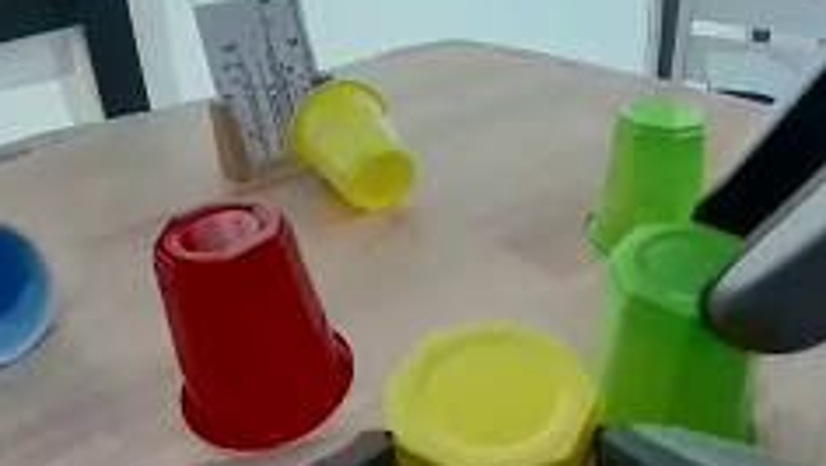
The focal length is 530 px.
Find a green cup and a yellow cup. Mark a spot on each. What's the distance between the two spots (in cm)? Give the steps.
Green cup: at (663, 373), depth: about 12.9 cm
Yellow cup: at (344, 134), depth: about 32.7 cm
Offset in the image plane: about 15.2 cm
Depth offset = 32.7 - 12.9 = 19.8 cm
Distance = sqrt(offset in the image plane^2 + depth offset^2) = sqrt(15.2^2 + 19.8^2) = 25.0 cm
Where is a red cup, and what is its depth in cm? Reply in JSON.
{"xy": [267, 366], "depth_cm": 17.1}
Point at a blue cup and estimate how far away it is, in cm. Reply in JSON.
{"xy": [12, 278], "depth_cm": 22.1}
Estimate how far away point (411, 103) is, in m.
0.538
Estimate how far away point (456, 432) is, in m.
0.101
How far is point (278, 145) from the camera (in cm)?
40.7
